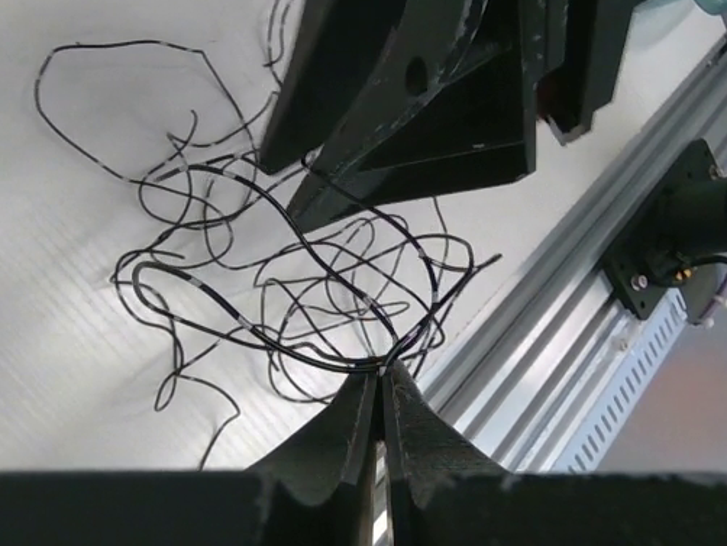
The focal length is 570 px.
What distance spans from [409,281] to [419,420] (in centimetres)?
26.4

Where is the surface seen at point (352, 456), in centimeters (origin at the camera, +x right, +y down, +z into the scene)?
(-0.2, 2.7, 8.0)

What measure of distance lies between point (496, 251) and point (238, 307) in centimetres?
19.1

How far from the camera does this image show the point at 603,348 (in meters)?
0.451

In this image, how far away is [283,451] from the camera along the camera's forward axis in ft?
0.275

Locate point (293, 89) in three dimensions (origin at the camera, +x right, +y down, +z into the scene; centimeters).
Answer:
(-2.3, -5.7, 17.9)

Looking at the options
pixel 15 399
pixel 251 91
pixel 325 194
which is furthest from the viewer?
pixel 251 91

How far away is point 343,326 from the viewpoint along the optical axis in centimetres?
33.2

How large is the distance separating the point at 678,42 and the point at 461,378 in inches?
16.71

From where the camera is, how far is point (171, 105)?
29.1cm

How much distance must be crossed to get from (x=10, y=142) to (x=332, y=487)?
0.839 ft

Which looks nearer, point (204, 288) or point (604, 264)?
point (204, 288)

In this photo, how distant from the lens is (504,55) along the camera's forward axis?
0.411 feet

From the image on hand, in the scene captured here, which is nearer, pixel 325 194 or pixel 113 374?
pixel 325 194

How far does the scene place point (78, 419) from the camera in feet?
0.843

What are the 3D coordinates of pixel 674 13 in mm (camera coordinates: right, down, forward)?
(303, -254, 555)

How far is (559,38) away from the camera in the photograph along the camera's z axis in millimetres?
118

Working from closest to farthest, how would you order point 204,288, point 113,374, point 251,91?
point 113,374 → point 204,288 → point 251,91

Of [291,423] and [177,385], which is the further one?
[291,423]

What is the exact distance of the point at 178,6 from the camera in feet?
0.975

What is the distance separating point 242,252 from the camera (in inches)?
11.94

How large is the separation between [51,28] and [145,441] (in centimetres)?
19.8

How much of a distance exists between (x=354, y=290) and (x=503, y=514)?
0.309 m
